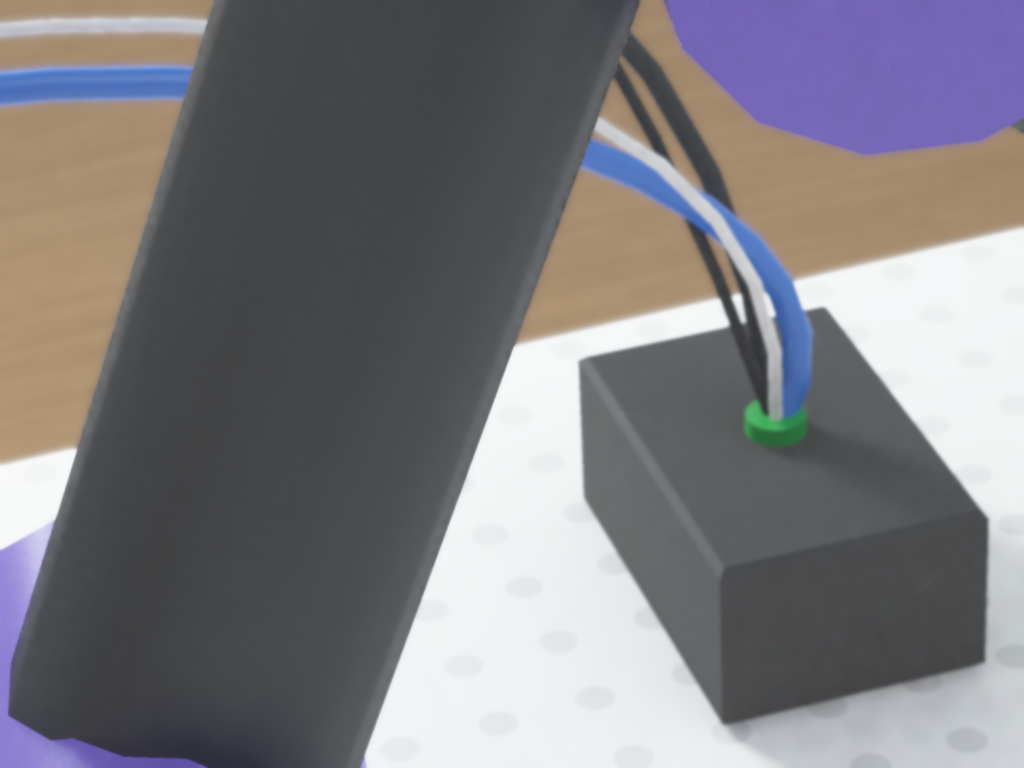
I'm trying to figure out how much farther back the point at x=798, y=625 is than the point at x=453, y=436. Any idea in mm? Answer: 289 millimetres
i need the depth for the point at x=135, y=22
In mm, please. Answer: 819 millimetres
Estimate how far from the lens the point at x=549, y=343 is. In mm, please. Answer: 1109 millimetres
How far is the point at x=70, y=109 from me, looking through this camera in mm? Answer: 2570 millimetres
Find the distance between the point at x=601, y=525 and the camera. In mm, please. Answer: 1026 millimetres
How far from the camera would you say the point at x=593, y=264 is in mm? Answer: 2373 millimetres
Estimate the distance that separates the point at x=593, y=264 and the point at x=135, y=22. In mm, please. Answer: 1559 millimetres
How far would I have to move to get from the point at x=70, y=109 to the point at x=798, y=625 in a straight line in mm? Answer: 1682 millimetres
